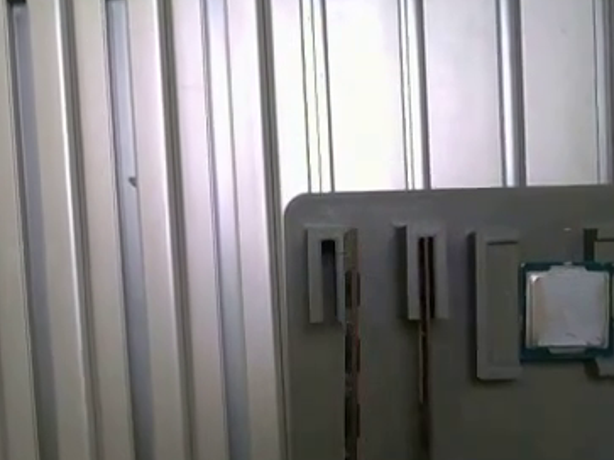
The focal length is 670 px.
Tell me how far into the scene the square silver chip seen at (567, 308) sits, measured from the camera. Close to 25 centimeters.
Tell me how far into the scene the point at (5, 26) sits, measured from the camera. Close to 28 centimeters.
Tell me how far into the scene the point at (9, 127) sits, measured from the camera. Close to 27 centimeters.
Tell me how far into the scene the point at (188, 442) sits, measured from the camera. Close to 27 centimeters.
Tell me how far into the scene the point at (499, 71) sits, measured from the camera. Close to 28 centimeters.
